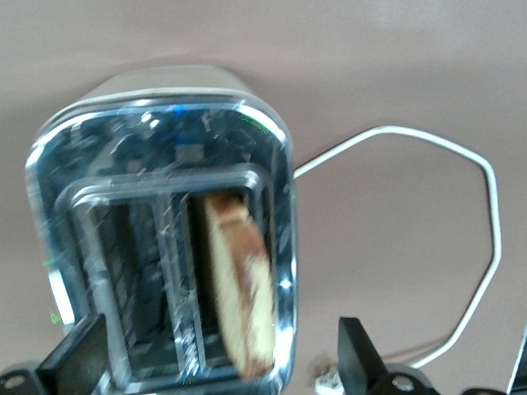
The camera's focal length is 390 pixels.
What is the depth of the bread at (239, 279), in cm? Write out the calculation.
Real size ≈ 10.9 cm
Opposite edges: (226, 191), (255, 377)
Size in pixels = √((255 - 226)² + (377 - 191)²) = 188 px
Depth = focal length × real size / size in pixels = 390 × 10.9 / 188 = 22.6 cm
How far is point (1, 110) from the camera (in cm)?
35.9
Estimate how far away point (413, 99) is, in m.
0.42
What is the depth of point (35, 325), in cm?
44.7
